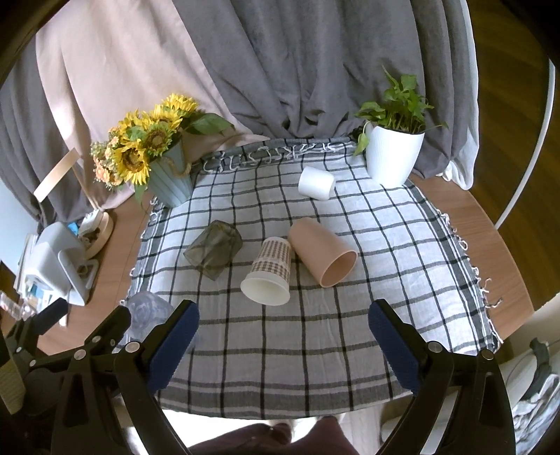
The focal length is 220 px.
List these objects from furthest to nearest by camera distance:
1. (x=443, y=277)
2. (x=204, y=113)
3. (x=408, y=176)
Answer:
(x=408, y=176) > (x=204, y=113) > (x=443, y=277)

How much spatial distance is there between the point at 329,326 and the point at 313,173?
0.297 meters

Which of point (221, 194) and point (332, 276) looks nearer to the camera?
point (332, 276)

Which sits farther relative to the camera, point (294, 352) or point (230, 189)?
point (230, 189)

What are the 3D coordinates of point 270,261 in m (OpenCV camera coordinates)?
(-0.018, 0.031, 0.311)

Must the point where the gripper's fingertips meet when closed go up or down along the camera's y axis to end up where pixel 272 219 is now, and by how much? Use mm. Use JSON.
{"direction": "up", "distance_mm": 81}

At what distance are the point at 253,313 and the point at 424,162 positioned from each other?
55.8 centimetres

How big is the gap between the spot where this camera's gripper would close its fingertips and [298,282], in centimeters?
22.7

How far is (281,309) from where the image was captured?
0.327m

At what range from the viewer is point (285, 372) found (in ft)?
0.868

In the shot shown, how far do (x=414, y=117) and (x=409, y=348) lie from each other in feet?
1.583

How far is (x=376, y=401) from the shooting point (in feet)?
0.708

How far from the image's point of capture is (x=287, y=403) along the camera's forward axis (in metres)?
0.235

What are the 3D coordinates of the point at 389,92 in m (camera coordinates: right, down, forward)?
(0.202, -0.281, 0.300)

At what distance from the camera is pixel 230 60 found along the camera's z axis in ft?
1.176

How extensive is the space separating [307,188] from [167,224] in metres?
0.352

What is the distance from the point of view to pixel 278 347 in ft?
0.948

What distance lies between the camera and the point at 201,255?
35.1 centimetres

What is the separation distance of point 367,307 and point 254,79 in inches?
20.72

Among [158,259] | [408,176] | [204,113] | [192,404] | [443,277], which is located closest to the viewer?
[192,404]

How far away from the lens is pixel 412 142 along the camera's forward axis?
359 millimetres

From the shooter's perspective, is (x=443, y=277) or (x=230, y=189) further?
(x=230, y=189)

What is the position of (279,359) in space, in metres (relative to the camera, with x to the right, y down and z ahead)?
(-0.005, 0.172, 0.277)

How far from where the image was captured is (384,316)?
0.289 feet

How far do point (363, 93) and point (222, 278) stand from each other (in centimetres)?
58.0

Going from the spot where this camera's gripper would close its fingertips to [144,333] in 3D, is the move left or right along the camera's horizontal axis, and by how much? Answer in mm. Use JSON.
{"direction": "left", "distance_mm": 168}

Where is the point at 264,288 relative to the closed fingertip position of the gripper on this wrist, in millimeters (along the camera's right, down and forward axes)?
(-28, 34, 181)
